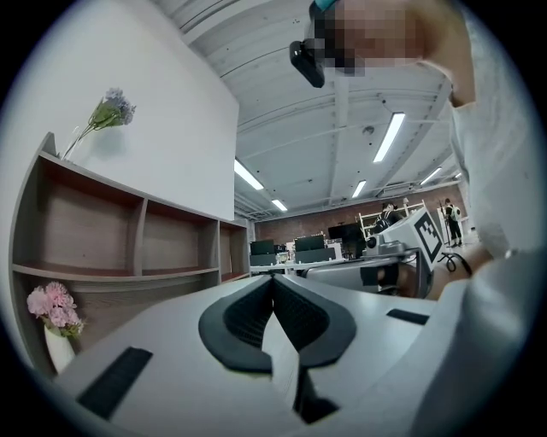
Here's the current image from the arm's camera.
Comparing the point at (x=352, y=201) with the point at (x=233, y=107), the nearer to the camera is the point at (x=233, y=107).
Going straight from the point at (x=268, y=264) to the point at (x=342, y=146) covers 2.80 meters.
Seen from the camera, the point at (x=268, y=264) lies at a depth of 2.75 meters.
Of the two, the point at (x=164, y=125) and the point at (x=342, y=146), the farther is the point at (x=342, y=146).
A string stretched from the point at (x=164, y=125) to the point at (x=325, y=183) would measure 3.91 meters.
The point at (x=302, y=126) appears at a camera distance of 1.80 meters.
